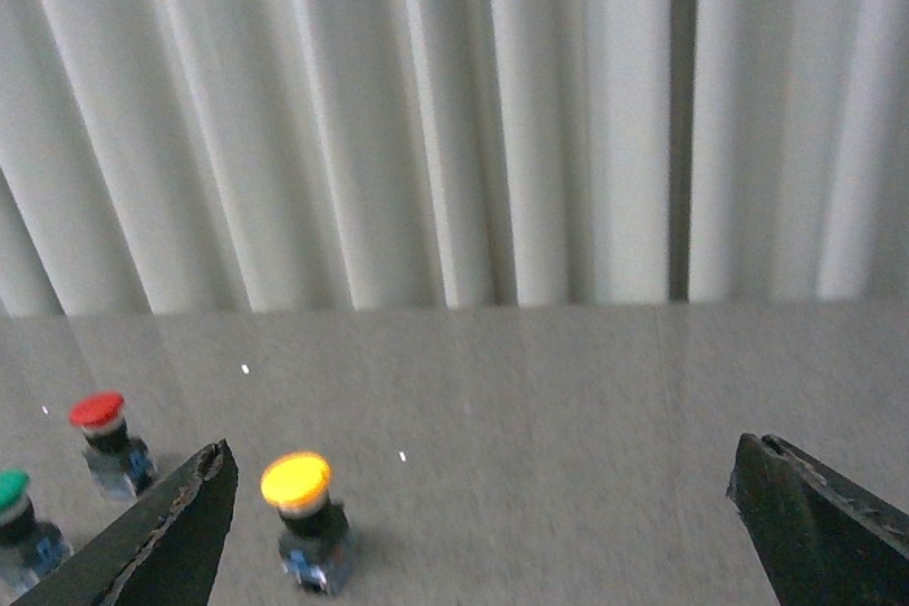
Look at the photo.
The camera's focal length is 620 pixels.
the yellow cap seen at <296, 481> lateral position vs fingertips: 0.073 meters left.
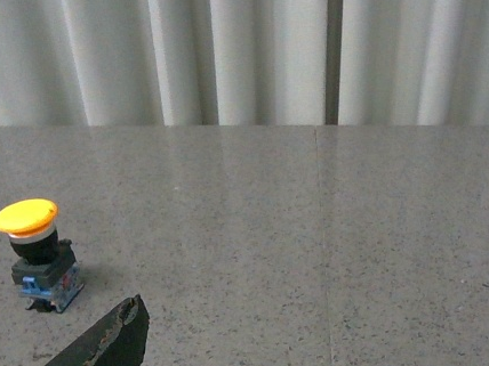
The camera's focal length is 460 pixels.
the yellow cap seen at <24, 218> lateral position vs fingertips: 0.175 meters left.
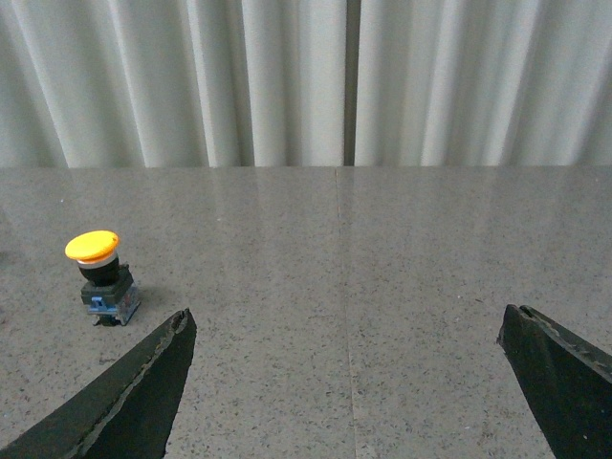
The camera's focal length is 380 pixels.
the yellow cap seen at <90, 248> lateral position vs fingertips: 0.176 meters left.
